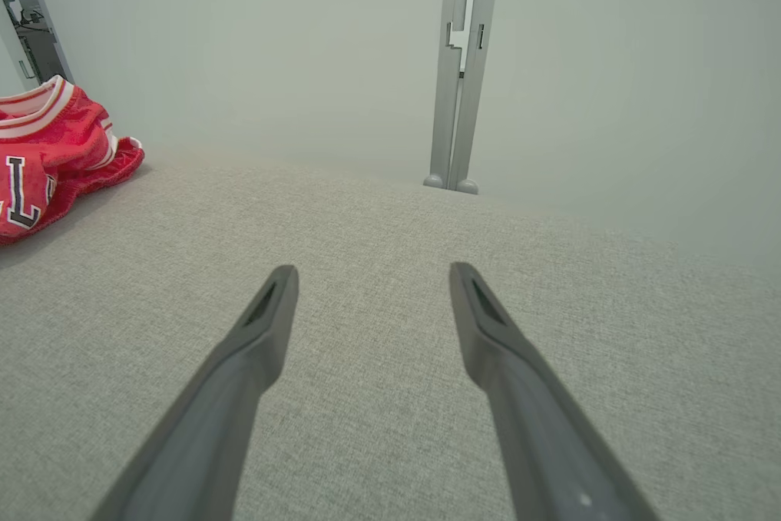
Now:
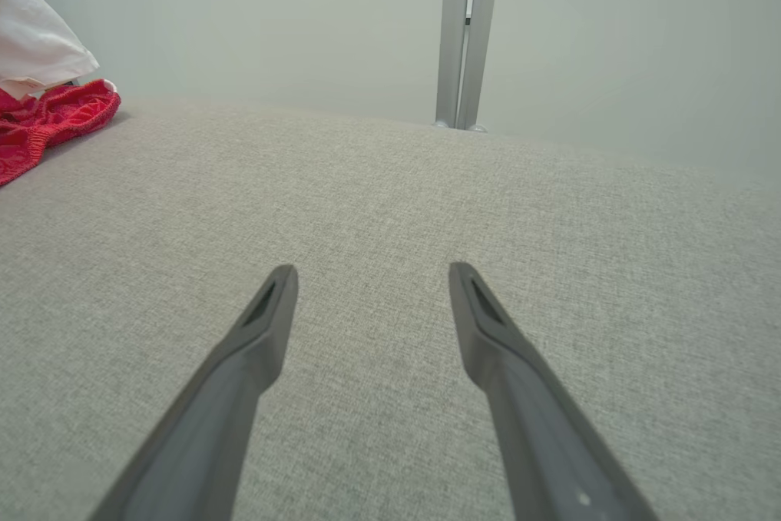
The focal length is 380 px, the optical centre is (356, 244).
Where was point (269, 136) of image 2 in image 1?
[283, 195]
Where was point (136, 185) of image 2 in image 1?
[164, 239]
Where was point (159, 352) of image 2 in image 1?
hidden
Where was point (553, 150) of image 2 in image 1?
[535, 215]
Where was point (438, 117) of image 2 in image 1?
[432, 171]
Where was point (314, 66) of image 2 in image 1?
[318, 121]
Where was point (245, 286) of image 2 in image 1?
hidden
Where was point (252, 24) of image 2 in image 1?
[262, 82]
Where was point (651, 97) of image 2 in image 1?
[625, 161]
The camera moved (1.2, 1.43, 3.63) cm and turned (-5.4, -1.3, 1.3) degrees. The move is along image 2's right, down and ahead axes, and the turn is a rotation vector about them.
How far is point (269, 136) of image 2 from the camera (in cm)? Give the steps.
Same point in image 1: (283, 195)
Lens distortion: small
Corrected for the turn = (283, 195) rotated by (5.4, 1.3, -1.3) degrees = (289, 160)
Shift in y = 160 - 136 = 24 px
Pixels from centre = 160 - 244 = -84 px
Depth = (focal length * move down - pixels from centre * move ahead) / shift = (380 * 1.43 - (-84) * 3.63) / 24 = (543.4 - (-304.92)) / 24 = 848.32 / 24 = 35.3 cm
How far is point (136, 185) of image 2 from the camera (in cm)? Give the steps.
Same point in image 1: (164, 239)
Lens distortion: small
Corrected for the turn = (164, 239) rotated by (5.4, 1.3, -1.3) degrees = (173, 208)
Shift in x = 173 - 136 = 37 px
Pixels from centre = 173 - 356 = -183 px
Depth = (focal length * move right - pixels from centre * move ahead) / shift = (380 * 1.2 - (-183) * 3.63) / 37 = (456 - (-664.29)) / 37 = 1120.29 / 37 = 30.3 cm
